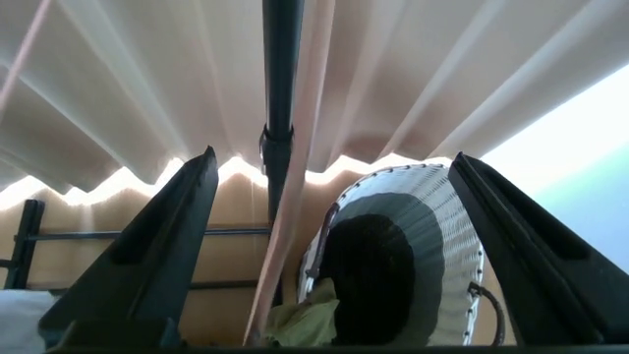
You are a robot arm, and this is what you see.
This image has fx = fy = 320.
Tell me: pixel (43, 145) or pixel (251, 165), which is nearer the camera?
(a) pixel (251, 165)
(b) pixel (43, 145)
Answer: (b)
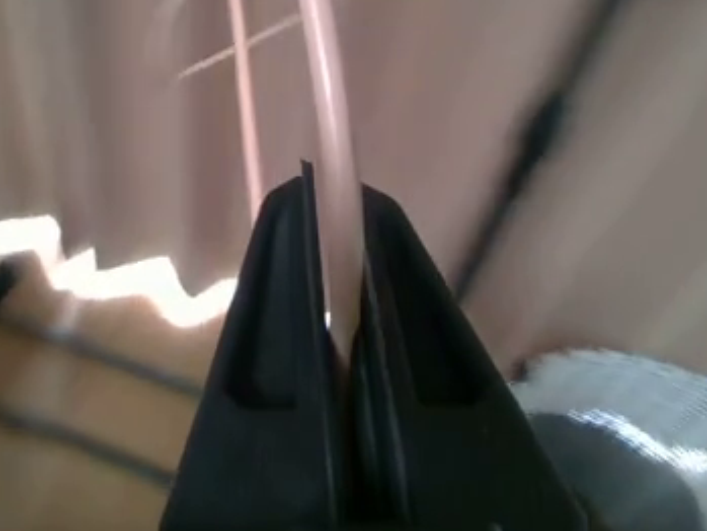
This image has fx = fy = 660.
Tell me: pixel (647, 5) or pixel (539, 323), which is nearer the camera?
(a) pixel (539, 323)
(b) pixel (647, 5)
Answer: (b)
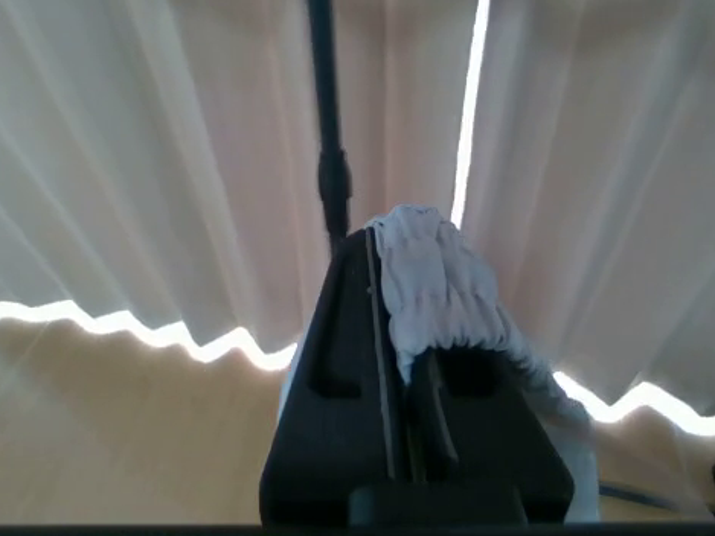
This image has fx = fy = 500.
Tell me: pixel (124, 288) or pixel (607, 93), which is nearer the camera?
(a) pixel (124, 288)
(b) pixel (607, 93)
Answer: (b)
